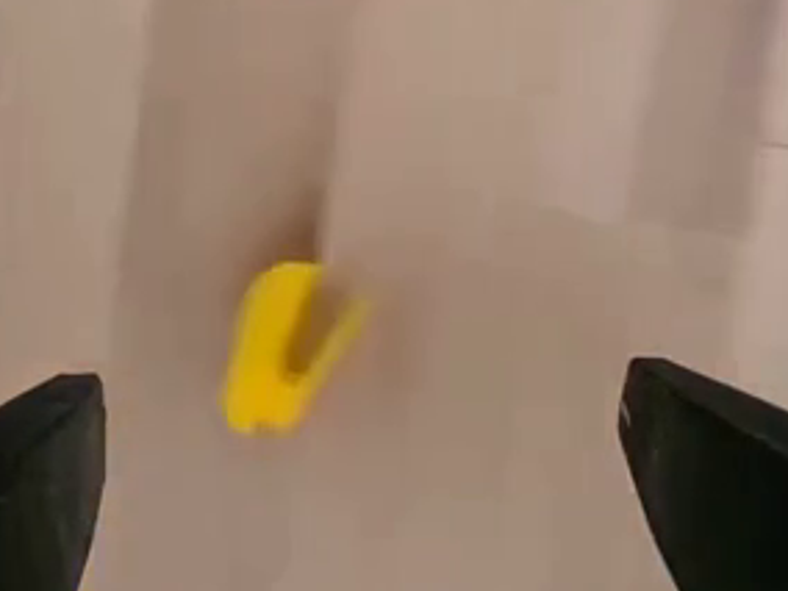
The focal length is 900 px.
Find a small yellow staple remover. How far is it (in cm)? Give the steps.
Location: (284, 342)
Endpoints: (229, 424), (321, 282)
Span in the image = sqrt((321 - 229)**2 + (424 - 282)**2) = 169 px
Physical span ~ 3.8 cm
Distance = focal length * physical span / span in the image = 900 * 3.8 / 169 = 20.2 cm
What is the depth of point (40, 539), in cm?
8.3
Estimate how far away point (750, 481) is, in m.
0.08
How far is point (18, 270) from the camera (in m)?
0.21
